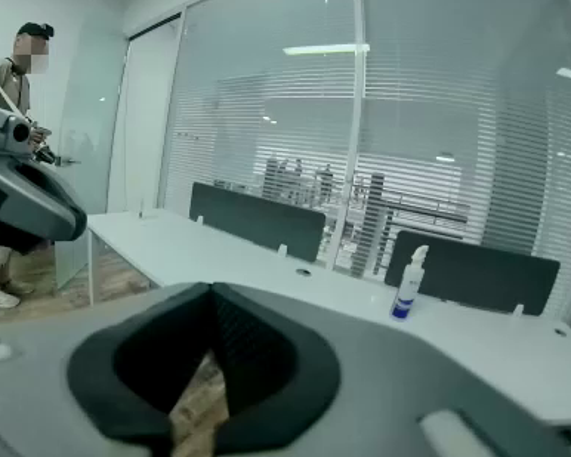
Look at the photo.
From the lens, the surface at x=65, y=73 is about 116 centimetres away.
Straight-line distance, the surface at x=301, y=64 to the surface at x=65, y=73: 240 centimetres.
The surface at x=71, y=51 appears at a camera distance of 111 centimetres.
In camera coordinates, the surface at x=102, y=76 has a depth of 147 centimetres.
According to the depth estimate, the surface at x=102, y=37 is 130 centimetres from the camera.
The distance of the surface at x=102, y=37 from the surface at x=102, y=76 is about 50 centimetres.
